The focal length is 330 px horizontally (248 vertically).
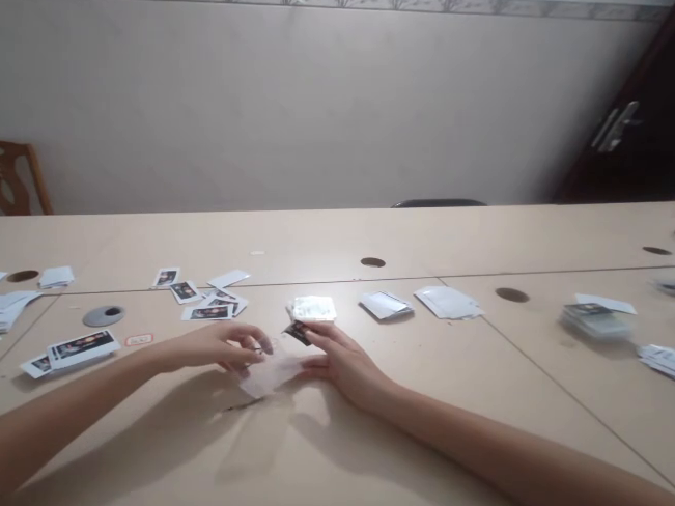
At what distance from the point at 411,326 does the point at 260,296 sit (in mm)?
264

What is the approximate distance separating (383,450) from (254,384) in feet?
0.523

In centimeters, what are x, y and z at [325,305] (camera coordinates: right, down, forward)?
(-2.3, 11.9, 55.1)

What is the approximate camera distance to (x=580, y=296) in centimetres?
69.2

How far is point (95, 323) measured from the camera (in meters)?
0.456

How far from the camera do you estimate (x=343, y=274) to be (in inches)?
26.20

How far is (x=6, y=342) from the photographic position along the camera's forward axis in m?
0.398

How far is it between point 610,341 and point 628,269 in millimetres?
380

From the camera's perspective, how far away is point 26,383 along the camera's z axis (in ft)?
1.135

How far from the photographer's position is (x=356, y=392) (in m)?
0.349

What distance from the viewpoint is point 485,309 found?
60.3 centimetres

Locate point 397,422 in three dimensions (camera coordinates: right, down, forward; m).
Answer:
(0.059, 0.227, 0.330)

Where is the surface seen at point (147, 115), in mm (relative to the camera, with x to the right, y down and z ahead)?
(-1033, -997, 1704)

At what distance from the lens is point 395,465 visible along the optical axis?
0.305 m

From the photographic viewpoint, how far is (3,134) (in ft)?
4.801

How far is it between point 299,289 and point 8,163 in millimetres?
2094

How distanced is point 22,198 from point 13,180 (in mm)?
135

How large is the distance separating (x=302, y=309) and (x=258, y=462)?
28.3 cm
